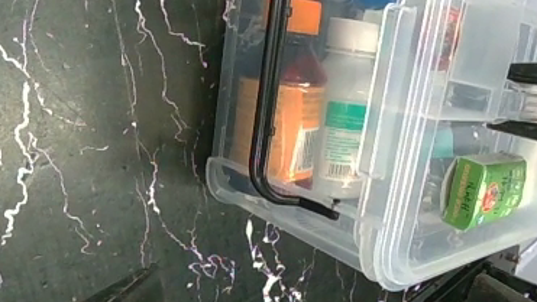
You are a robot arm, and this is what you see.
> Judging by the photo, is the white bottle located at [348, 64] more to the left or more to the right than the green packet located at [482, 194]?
left
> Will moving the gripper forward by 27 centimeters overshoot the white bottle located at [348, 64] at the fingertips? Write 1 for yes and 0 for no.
1
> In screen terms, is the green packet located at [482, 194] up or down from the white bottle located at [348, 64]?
down
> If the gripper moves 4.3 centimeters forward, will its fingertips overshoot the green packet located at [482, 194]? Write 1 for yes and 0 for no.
0
